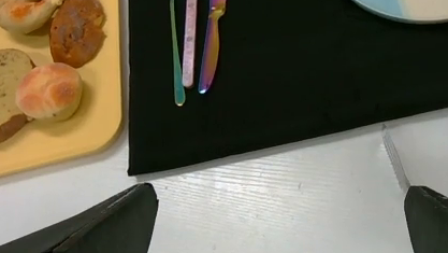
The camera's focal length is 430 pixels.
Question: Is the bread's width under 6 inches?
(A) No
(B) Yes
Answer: (B)

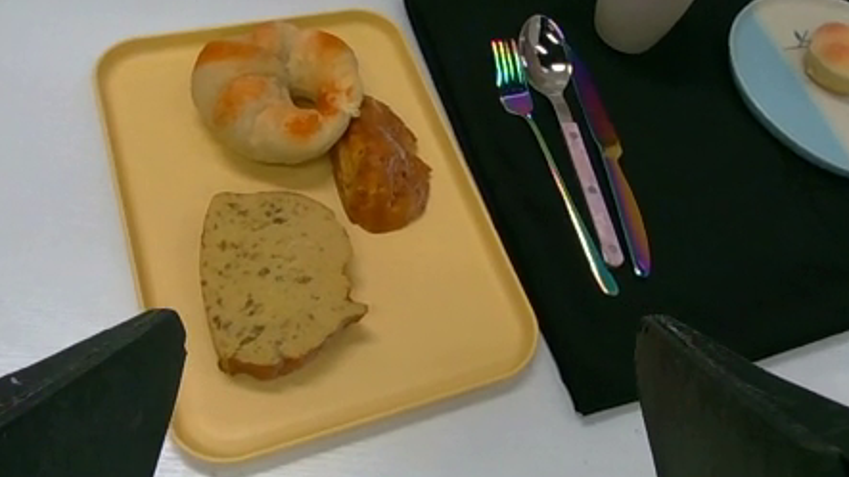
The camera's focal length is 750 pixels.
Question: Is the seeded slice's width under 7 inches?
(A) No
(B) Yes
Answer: (B)

